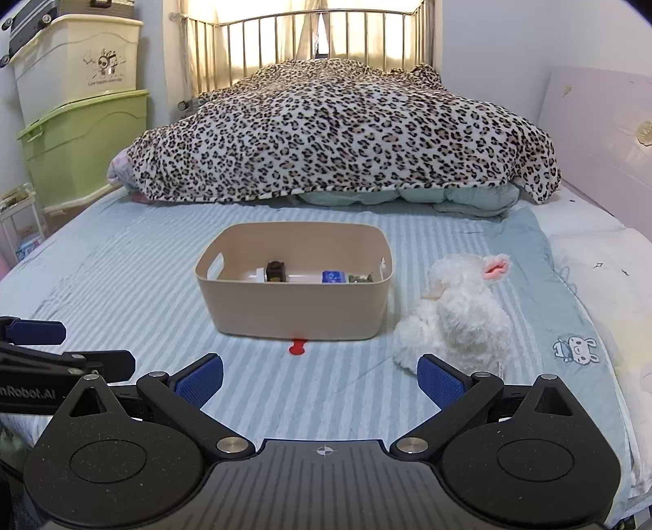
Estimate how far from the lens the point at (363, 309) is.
0.421 m

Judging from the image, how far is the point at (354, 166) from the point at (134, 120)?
1.260 m

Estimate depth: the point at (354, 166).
0.784 m

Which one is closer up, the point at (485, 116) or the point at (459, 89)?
the point at (485, 116)

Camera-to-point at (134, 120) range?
1.187 m

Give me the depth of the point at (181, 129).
0.881 m

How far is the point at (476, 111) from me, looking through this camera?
0.666 m

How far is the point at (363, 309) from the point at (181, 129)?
0.921 m

